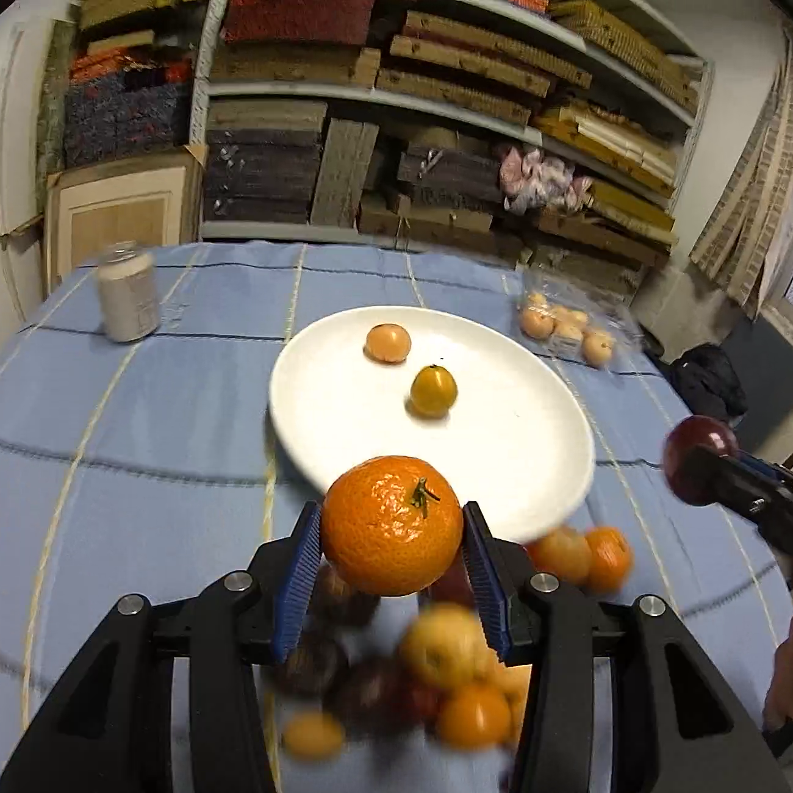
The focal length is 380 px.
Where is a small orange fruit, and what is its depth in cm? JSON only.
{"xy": [612, 560], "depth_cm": 20.3}
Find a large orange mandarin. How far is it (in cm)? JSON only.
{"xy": [392, 513], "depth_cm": 10.1}
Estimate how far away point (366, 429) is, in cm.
28.4
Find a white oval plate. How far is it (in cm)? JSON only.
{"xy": [514, 447], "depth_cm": 30.1}
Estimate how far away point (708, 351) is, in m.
1.004
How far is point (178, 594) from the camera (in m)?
0.171
